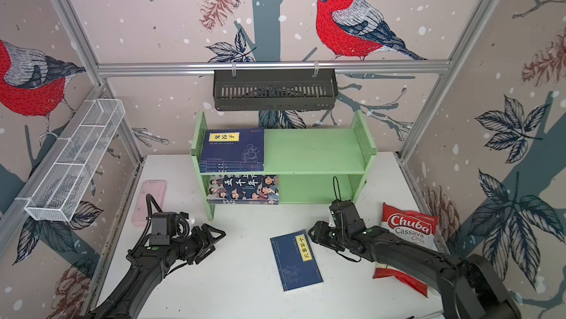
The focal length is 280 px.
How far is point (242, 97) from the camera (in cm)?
105.9
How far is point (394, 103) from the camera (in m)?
1.078
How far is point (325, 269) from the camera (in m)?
0.895
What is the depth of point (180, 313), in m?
0.824
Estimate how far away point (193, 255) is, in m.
0.761
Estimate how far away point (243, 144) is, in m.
0.831
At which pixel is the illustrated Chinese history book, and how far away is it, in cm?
(222, 189), 92.3 cm
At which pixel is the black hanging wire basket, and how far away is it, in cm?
(243, 90), 107.7 cm
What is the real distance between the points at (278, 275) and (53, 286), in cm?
64.1
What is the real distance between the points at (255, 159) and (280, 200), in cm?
18.4
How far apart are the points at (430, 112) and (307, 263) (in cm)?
74.2
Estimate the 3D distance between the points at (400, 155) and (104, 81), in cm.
122.7
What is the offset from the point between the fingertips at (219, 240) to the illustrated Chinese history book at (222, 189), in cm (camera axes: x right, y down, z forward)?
-0.1, -15.5, 7.2
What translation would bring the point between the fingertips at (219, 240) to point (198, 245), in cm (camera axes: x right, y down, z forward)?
-4.6, -0.8, -9.4
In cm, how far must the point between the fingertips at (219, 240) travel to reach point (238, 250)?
11.9
